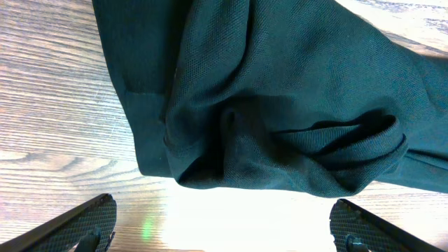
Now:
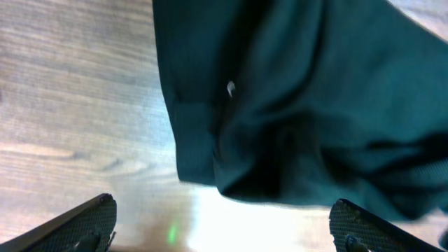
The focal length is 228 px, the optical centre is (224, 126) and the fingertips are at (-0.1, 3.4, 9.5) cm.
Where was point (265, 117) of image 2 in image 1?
[208, 101]
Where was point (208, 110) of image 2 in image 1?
[159, 100]
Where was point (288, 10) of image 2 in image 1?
out of view
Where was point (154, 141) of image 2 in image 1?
[112, 136]
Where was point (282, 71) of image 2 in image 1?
[217, 52]
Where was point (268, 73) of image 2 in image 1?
[203, 55]
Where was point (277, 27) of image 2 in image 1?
[208, 9]
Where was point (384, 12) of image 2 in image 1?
out of view
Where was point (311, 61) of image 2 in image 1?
[244, 43]
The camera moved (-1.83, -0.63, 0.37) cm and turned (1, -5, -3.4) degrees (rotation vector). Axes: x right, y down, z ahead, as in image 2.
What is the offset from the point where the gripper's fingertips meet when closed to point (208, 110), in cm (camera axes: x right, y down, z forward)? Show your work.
Match in image 1: (159, 100)
Lens distortion: small
Without the rotation = (159, 100) rotated by (-1, 5, 3.4) degrees = (182, 101)
Shift in x = 182 − 208 = -26 px
Pixels from centre = 182 − 224 = -42 px
Depth = (focal length × move right − pixels from centre × move ahead) ÷ shift = (228 × (-1.83) − (-42) × 0.37) ÷ (-26) = (-417.24 − (-15.54)) ÷ (-26) = -401.7 ÷ (-26) = 15.4 cm
Right of the camera = (x − centre x) × depth ÷ focal length = (208 − 224) × 15.4 ÷ 228 = -1.1 cm
Down from the camera = (y − centre y) × depth ÷ focal length = (110 − 126) × 15.4 ÷ 228 = -1.1 cm
From the fingertips = (right, down, depth) − fingertips = (-1.1, -1.1, 15.4) − (-0.1, 3.4, 9.5) = (-1.0, -4.5, 5.9) cm
Is that point where the fingertips would close? no
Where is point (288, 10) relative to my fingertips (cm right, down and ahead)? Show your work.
Match in image 1: out of view, so can't triangulate
Depth ≈ 9.9 cm
Right of the camera = (x − centre x) × depth ÷ focal length = (288 − 224) × 9.9 ÷ 228 = 2.8 cm
Down from the camera = (y − centre y) × depth ÷ focal length = (10 − 126) × 9.9 ÷ 228 = -5.0 cm
From the fingertips = (right, down, depth) − fingertips = (2.8, -5.0, 9.9) − (-0.1, 3.4, 9.5) = (2.9, -8.4, 0.4) cm
Is that point where the fingertips would close? no
